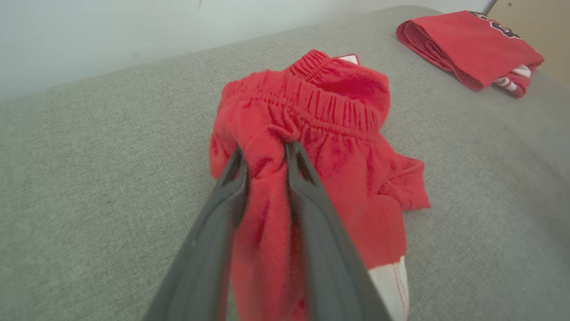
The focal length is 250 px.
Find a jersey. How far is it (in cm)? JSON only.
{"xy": [469, 44], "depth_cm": 32.8}
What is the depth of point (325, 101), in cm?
11.9
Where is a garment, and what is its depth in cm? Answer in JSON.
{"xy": [326, 100], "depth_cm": 11.9}
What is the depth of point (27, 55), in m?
0.330
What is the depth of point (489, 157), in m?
0.271
